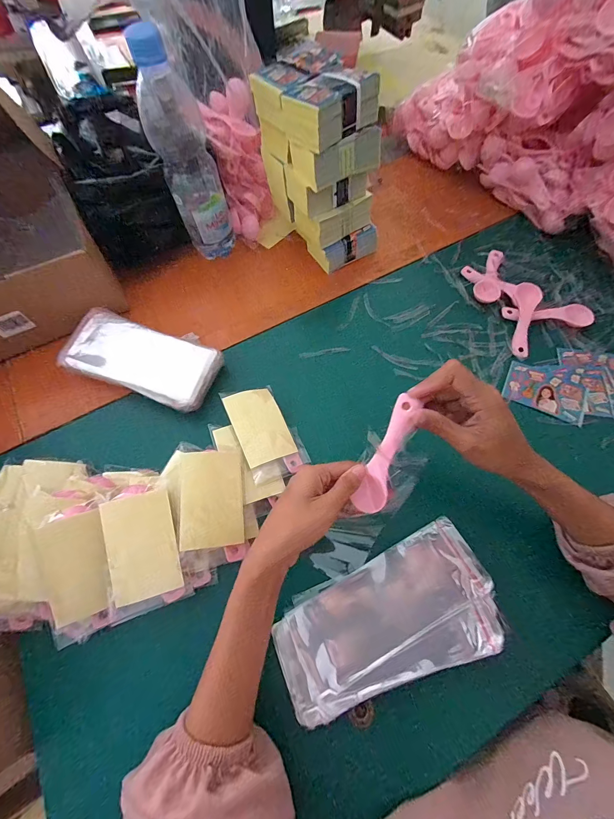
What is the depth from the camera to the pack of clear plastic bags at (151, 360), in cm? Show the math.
Edges: (73, 333), (212, 386)
True span parallel to the image plane ≈ 19.1 cm
Span in pixels = √((212 − 73)² + (386 − 333)²) = 149 px
Focal length ≈ 320 px
Distance = focal length × true span / span in pixels = 320 × 19.1 / 149 = 41.0 cm
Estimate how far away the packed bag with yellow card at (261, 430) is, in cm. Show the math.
Edges: (246, 390), (282, 477)
True span parallel to the image plane ≈ 11.1 cm
Span in pixels = √((282 − 246)² + (477 − 390)²) = 94 px
Distance = focal length × true span / span in pixels = 320 × 11.1 / 94 = 37.8 cm
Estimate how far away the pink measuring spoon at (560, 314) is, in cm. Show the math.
Edges: (502, 316), (594, 316)
True span parallel to the image plane ≈ 12.8 cm
Span in pixels = 594 − 502 = 92 px
Distance = focal length × true span / span in pixels = 320 × 12.8 / 92 = 44.5 cm
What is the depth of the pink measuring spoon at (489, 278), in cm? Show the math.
Edges: (491, 250), (488, 304)
True span parallel to the image plane ≈ 7.9 cm
Span in pixels = √((491 − 488)² + (304 − 250)²) = 54 px
Distance = focal length × true span / span in pixels = 320 × 7.9 / 54 = 46.8 cm
